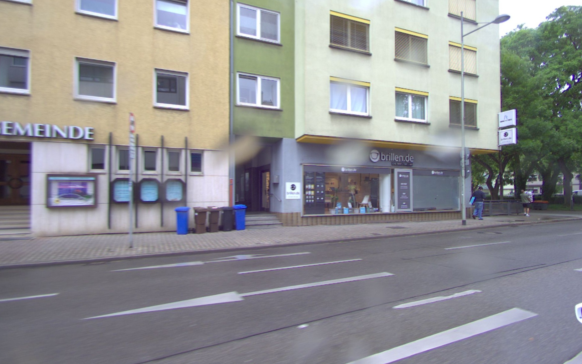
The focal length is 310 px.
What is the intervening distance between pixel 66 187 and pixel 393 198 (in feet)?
46.1

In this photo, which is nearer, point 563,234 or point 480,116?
point 563,234

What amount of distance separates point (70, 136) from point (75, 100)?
1198 mm

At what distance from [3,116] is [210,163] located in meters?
6.59

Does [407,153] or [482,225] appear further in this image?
[407,153]

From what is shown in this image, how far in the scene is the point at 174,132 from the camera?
11.9 m

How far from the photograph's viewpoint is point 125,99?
11285 mm

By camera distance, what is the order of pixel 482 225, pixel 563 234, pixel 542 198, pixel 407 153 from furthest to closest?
1. pixel 542 198
2. pixel 407 153
3. pixel 482 225
4. pixel 563 234

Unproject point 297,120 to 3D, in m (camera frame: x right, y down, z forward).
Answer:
(0.27, -2.57, 13.49)

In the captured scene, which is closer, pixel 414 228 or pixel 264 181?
pixel 414 228

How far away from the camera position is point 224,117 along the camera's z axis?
12595mm

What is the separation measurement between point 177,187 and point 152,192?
2.93 feet

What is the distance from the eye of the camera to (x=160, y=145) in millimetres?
11591

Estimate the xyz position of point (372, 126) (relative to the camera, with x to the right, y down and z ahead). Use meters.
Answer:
(3.80, -2.50, 14.39)

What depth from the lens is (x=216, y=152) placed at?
12539 millimetres

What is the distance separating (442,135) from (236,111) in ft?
35.2

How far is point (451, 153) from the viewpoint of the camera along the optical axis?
17.7m

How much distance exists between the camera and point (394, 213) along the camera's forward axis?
1607 cm

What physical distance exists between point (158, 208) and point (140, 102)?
3839 millimetres

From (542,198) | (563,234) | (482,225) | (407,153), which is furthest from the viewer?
(542,198)

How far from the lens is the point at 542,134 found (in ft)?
67.7

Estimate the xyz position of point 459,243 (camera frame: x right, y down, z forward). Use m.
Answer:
(4.87, 1.72, 8.87)

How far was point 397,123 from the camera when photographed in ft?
49.1
